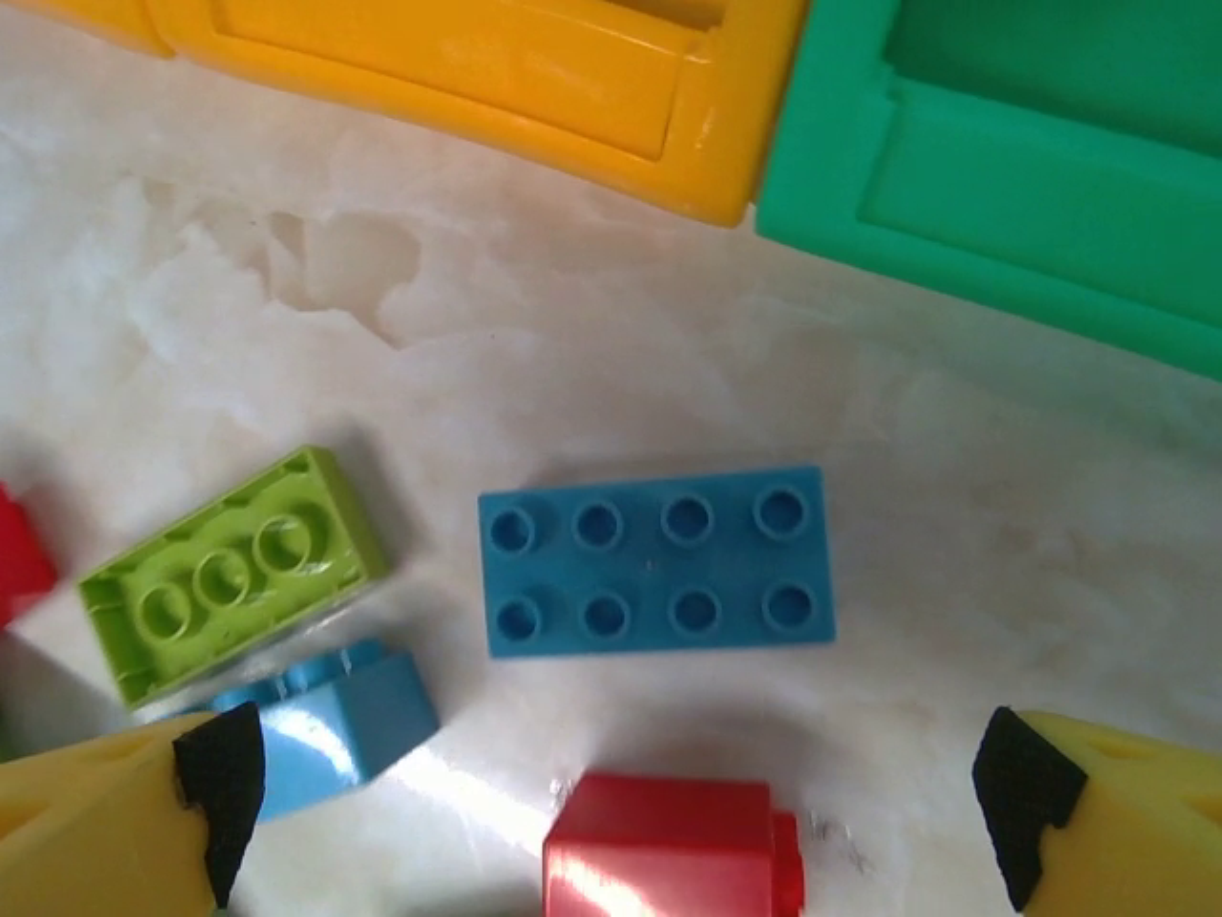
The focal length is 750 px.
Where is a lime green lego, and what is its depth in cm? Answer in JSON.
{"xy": [235, 566], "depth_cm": 16.2}
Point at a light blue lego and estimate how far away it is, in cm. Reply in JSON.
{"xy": [327, 726], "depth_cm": 13.2}
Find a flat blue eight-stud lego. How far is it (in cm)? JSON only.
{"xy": [653, 558], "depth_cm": 13.6}
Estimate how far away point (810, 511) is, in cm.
13.1
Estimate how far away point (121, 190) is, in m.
0.182
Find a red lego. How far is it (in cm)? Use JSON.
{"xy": [669, 849], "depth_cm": 12.1}
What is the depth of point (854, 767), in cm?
14.6
